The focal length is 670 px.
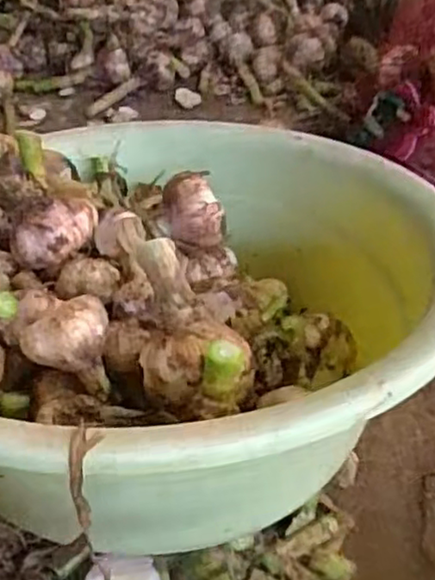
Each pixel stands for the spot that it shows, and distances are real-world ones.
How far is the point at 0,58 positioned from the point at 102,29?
0.619 ft

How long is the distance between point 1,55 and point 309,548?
3.163 feet

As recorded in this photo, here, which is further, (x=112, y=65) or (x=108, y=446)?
(x=112, y=65)

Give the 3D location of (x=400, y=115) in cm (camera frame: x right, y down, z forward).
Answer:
(20.7, -19.7, 79.7)

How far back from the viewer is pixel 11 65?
1129 millimetres

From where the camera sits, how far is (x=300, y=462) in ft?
1.280

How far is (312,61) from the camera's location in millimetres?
1071

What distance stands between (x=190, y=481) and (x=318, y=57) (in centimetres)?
87.8

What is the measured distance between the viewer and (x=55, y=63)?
1.132 m

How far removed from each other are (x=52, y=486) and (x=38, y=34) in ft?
3.102

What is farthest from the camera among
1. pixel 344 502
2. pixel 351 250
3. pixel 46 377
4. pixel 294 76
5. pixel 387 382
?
pixel 294 76

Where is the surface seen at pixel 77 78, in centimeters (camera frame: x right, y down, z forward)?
(-22.5, -33.7, 107.3)

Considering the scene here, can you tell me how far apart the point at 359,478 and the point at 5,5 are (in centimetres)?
98.8

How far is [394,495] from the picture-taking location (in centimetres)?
54.5

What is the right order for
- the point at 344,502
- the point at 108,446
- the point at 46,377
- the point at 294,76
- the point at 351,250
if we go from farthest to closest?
the point at 294,76 → the point at 351,250 → the point at 344,502 → the point at 46,377 → the point at 108,446

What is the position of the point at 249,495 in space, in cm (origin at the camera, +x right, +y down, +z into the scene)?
(1.8, 11.9, 38.5)

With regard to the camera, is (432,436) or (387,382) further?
(432,436)

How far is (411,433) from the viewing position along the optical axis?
22.78 inches

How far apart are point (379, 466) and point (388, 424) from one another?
1.59 inches

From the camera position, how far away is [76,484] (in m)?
0.298

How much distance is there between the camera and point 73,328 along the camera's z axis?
1.271 feet

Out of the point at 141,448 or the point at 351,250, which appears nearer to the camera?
the point at 141,448

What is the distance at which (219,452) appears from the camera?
11.89 inches
